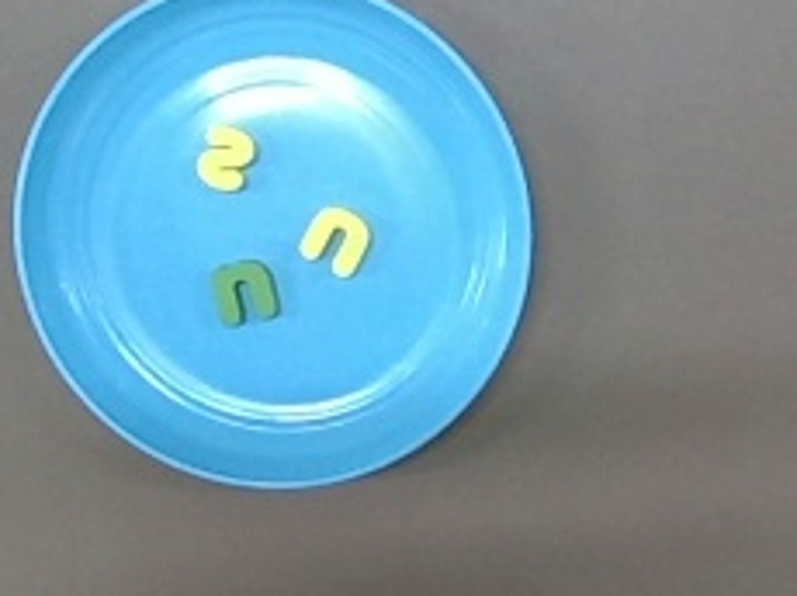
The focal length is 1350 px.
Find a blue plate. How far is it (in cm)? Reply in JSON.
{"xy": [275, 209], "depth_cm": 52.8}
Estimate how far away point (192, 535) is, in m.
0.552
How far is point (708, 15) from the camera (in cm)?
52.2
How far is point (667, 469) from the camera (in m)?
0.548
